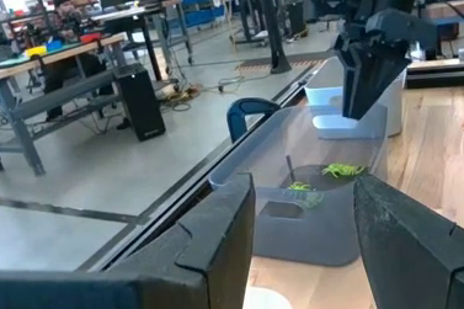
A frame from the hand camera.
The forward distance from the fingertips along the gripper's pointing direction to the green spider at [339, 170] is 342 mm.
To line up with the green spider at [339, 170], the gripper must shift right.
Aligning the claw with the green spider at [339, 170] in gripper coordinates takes 70 mm to the right and 162 mm down.
